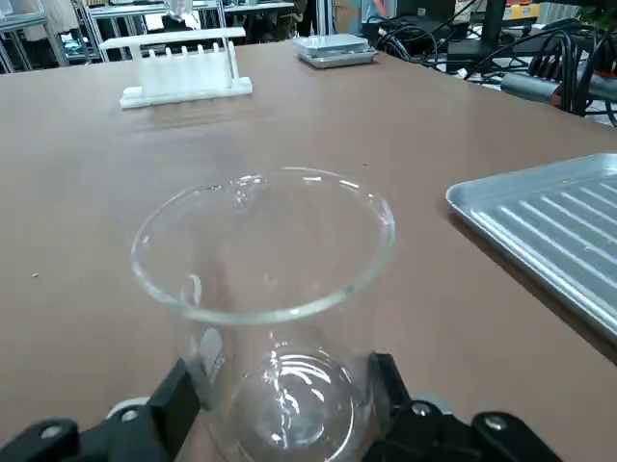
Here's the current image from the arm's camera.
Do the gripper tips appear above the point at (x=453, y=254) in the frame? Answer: no
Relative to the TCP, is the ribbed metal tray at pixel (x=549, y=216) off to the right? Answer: yes
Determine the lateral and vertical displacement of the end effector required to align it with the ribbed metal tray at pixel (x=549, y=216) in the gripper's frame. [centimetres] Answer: 18.8 centimetres right and 5.2 centimetres up
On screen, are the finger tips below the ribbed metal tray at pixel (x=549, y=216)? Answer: yes
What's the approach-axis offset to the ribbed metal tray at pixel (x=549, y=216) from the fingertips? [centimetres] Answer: 13.0 centimetres
